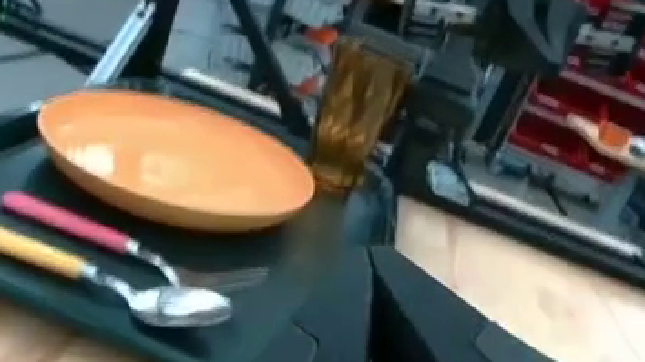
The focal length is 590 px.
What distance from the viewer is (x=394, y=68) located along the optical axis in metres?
0.599

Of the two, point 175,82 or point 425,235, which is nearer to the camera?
point 425,235

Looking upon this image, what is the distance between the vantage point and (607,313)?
614 mm

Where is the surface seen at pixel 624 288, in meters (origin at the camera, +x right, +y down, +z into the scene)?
(0.356, 0.127, 0.705)

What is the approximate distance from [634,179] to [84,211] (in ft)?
9.028

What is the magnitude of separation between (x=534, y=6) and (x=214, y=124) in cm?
33.5

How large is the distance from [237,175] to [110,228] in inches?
6.61

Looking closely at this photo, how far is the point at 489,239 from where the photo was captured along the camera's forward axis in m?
0.690

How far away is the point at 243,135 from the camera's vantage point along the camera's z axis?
61.5 centimetres

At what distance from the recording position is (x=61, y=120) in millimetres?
498

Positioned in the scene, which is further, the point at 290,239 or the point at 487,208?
the point at 487,208

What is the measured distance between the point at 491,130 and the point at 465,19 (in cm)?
344.8

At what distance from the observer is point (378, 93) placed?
61.1 cm

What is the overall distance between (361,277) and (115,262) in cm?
33.7

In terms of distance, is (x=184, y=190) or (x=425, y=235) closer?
(x=184, y=190)

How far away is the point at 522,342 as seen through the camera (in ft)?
0.226

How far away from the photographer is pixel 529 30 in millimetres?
409

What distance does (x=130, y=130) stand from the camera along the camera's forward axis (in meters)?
0.568

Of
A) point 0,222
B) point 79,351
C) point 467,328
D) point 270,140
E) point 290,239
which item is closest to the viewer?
point 467,328

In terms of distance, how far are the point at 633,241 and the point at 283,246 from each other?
9.483ft

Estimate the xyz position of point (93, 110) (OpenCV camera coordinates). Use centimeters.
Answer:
(-21.6, -6.7, 54.6)

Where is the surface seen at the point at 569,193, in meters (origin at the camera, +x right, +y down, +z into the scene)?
(1.531, 0.077, 3.691)

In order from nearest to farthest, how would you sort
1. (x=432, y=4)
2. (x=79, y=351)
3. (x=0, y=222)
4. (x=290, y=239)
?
(x=79, y=351)
(x=0, y=222)
(x=432, y=4)
(x=290, y=239)
